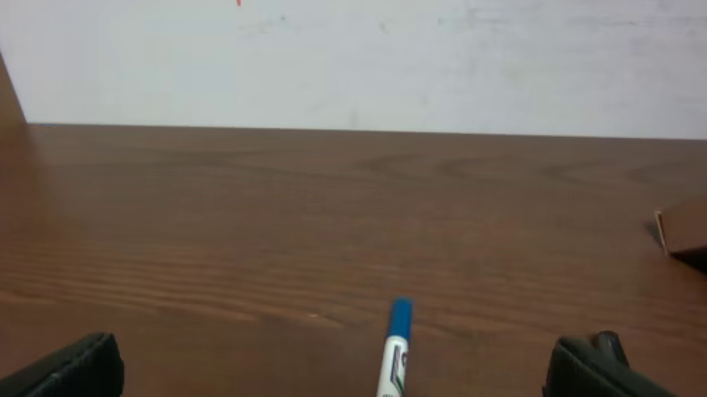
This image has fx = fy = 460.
What's the distance from my viewpoint to pixel (73, 209), in m? Roughly is fine.
0.47
Distance of pixel (109, 49) from the lens, in m? Roughly is fine.
0.62
I want to know how far pixel (369, 287) is from the camera. Report lengths in m. Roughly is fine.
0.37
Quick one: pixel (500, 338) nearer the lens than pixel (16, 271)? Reply YES or NO.
YES
